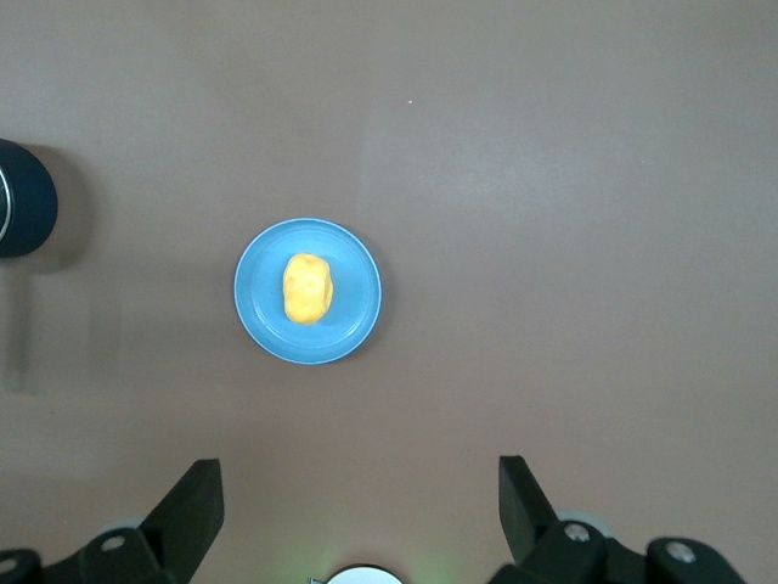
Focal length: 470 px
In reality, the light-blue plate is 19.7 centimeters wide.
Along the camera's viewing axis, the light-blue plate is 65.0 centimeters out.
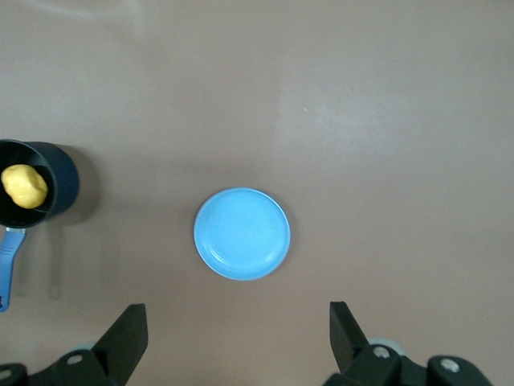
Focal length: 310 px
Along the camera's viewing axis, the light-blue plate is 65.6 centimeters out.
